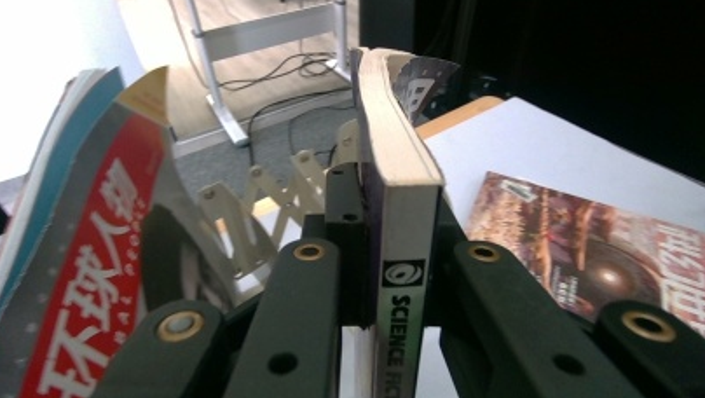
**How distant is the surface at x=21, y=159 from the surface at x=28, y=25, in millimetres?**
511 millimetres

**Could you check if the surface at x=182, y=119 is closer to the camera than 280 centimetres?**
yep

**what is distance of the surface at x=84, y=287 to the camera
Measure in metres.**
0.149 metres

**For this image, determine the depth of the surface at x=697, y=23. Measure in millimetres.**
1063 millimetres

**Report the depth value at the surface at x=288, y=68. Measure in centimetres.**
231.6 centimetres

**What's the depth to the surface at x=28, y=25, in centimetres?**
120.6 centimetres

